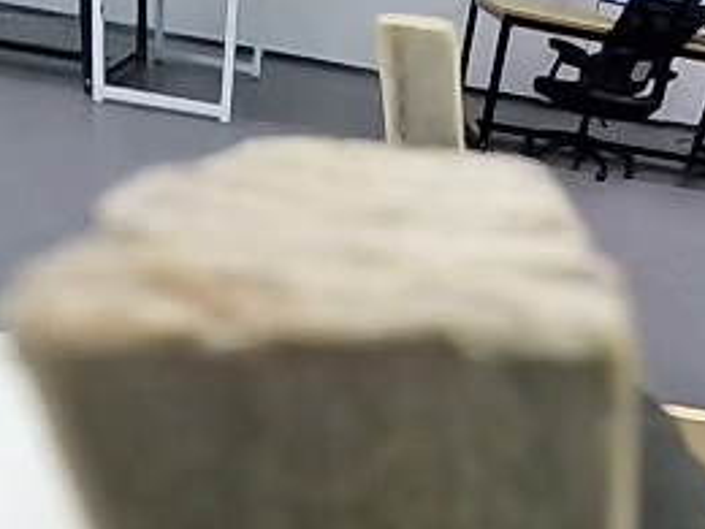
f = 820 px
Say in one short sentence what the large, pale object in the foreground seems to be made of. It seems to be made of rough, pale wood, though the blur makes it hard to be certain.
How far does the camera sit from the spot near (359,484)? 4.8 centimetres.
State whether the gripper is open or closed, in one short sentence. The gripper's state can't be determined because its jaws aren't clearly visible.
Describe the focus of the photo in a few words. Blurry foreground, somewhat clearer background.
